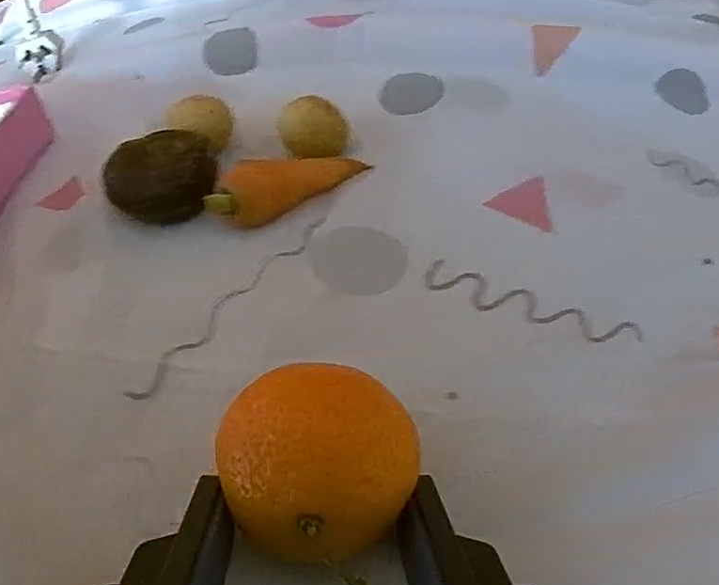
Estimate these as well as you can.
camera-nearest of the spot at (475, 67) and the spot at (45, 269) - The spot at (45, 269)
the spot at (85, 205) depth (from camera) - 212 millimetres
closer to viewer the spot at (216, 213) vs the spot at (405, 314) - The spot at (405, 314)
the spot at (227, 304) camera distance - 173 millimetres
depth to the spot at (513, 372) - 152 millimetres
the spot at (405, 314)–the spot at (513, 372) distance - 36 millimetres
